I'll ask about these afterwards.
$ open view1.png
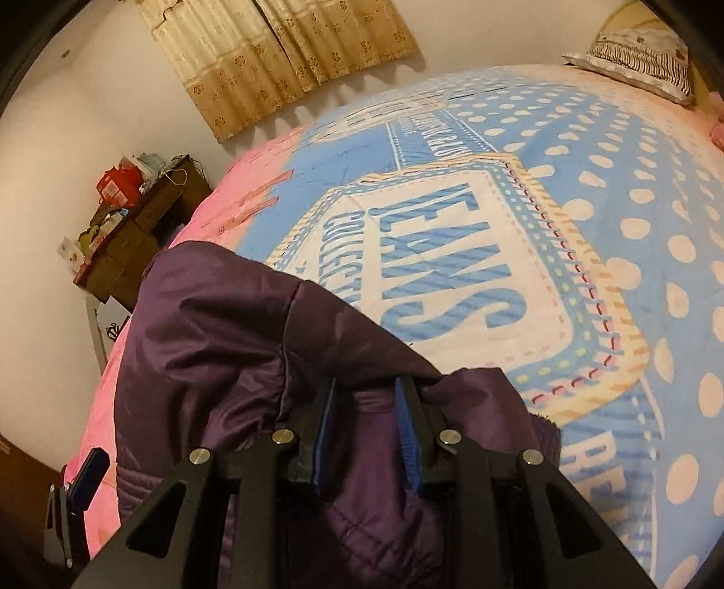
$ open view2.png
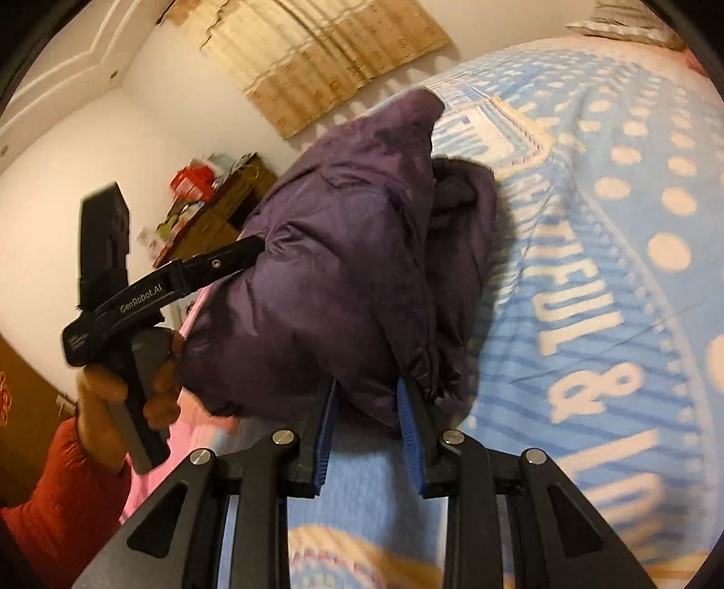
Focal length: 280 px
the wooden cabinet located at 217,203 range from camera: 157.8 centimeters
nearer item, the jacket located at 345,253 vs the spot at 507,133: the jacket located at 345,253
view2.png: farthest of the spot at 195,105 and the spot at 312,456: the spot at 195,105
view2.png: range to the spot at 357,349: 11.6 centimeters
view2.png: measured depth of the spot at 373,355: 11.7 centimeters
